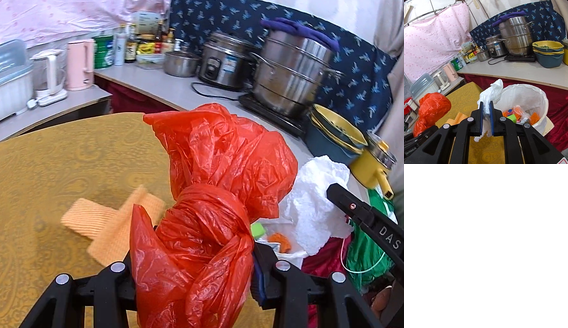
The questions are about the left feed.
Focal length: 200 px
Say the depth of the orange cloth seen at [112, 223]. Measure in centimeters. 25.3
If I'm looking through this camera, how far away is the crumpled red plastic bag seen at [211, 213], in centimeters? 8.4
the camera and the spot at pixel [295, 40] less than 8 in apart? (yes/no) No
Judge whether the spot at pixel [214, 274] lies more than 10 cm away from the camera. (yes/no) No
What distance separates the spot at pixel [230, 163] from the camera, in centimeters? 9.6
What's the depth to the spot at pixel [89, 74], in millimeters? 753
